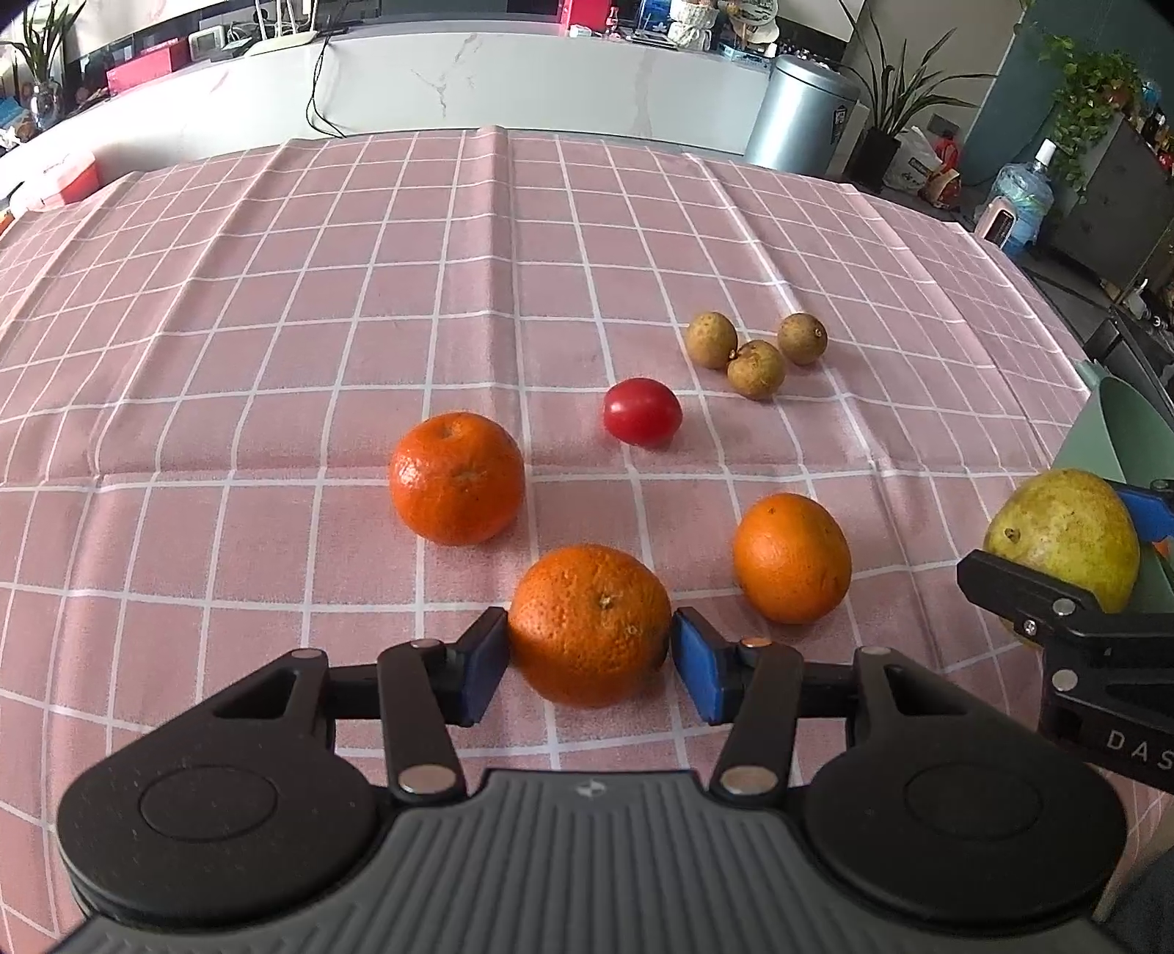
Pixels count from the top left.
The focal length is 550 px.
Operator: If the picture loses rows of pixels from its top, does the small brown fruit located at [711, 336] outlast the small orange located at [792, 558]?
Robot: no
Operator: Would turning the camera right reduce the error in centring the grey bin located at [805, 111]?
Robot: yes
